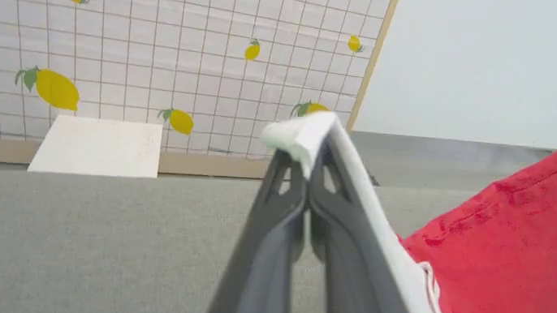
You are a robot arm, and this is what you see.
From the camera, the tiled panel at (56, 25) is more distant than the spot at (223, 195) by 30.5 centimetres.
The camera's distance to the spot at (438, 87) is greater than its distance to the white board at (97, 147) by 42.0 centimetres.
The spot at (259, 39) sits 83.6 centimetres from the camera.
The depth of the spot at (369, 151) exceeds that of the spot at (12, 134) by 44.6 centimetres.
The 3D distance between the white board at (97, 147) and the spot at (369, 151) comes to 82.7 centimetres.
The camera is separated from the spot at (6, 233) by 33.0 centimetres.
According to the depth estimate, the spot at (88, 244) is 33.7 centimetres from the camera.
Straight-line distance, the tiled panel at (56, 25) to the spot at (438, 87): 105.1 centimetres.
